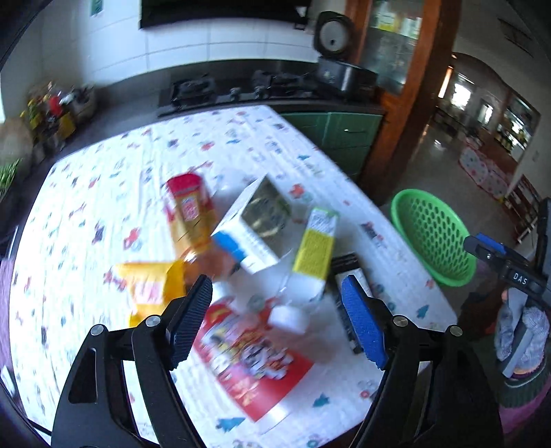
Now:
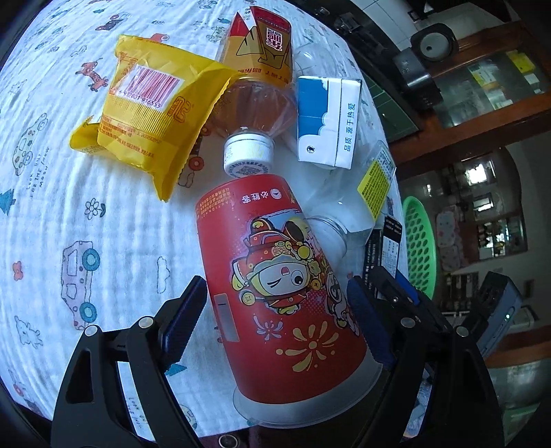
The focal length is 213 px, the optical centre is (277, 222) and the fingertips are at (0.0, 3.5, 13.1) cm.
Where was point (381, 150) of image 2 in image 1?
[313, 212]
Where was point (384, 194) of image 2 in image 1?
[326, 249]
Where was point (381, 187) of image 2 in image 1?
[322, 247]
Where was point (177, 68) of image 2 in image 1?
[155, 276]
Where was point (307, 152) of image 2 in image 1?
[252, 267]
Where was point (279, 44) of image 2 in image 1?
[193, 211]
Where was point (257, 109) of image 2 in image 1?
[206, 268]
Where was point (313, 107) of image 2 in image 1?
[231, 245]
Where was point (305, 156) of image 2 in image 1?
[254, 269]
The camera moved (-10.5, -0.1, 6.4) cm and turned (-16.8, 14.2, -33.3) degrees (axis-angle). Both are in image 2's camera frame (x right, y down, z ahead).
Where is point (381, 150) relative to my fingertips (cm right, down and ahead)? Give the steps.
Same point in image 1: (313, 212)
Lens distortion: too large to triangulate
Depth by eye ≈ 19.3 cm
Right of the camera ≈ 10.8 cm
Down from the camera ≈ -7.5 cm
Offset = (right, down, depth) − fingertips = (10.8, -7.5, 19.3) − (0.0, 3.5, 13.1) = (10.8, -11.0, 6.2) cm
Between the fingers? no
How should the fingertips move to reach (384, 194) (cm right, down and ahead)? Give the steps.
Same point in image 1: (326, 249)
Lens distortion: too large to triangulate
Depth by eye ≈ 17.4 cm
Right of the camera ≈ 9.7 cm
Down from the camera ≈ -2.6 cm
Offset = (right, down, depth) − fingertips = (9.7, -2.6, 17.4) − (0.0, 3.5, 13.1) = (9.7, -6.1, 4.3) cm
Between the fingers? no
